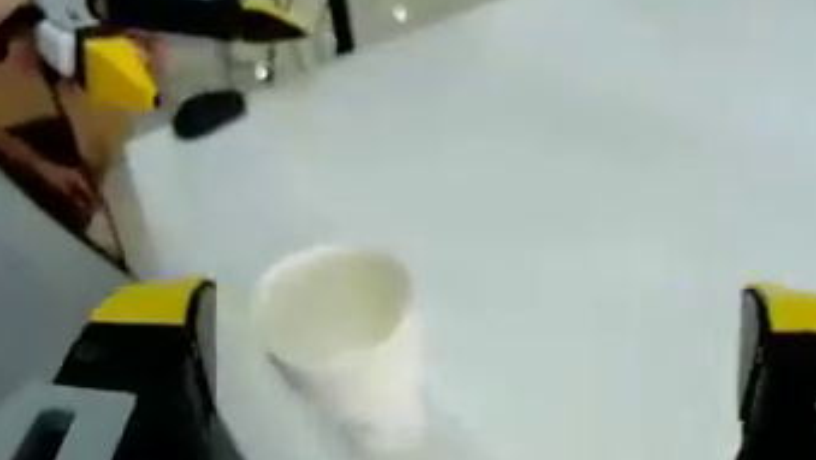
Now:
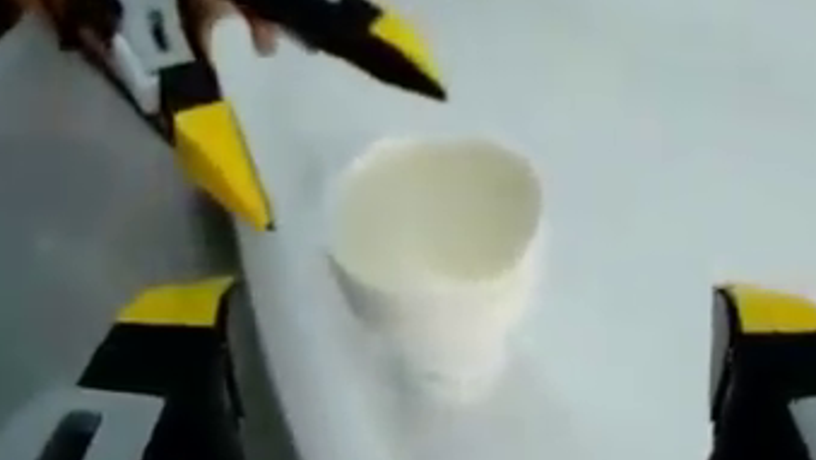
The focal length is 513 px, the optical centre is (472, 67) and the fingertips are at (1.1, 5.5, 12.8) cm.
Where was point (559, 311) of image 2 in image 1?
[464, 367]
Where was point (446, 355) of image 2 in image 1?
[372, 410]
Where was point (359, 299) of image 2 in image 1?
[294, 378]
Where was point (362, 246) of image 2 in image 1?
[288, 338]
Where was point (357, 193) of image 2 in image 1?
[277, 298]
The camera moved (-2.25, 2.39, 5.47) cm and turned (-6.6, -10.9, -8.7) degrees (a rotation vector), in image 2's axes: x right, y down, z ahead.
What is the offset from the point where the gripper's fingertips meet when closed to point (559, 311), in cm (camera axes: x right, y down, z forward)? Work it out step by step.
Match in image 1: (464, 367)
Lens distortion: too large to triangulate
Estimated depth ≈ 23.4 cm
Right of the camera ≈ 4.4 cm
Down from the camera ≈ 12.3 cm
Offset = (right, down, depth) - fingertips = (4.4, 12.3, 23.4) - (1.1, 5.5, 12.8) = (3.3, 6.8, 10.6) cm
Between the fingers? no
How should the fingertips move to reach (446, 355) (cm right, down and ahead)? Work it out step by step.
Match in image 1: (372, 410)
Lens distortion: too large to triangulate
Estimated depth ≈ 15.2 cm
Right of the camera ≈ -0.9 cm
Down from the camera ≈ 9.6 cm
Offset = (right, down, depth) - fingertips = (-0.9, 9.6, 15.2) - (1.1, 5.5, 12.8) = (-2.0, 4.1, 2.4) cm
Between the fingers? no
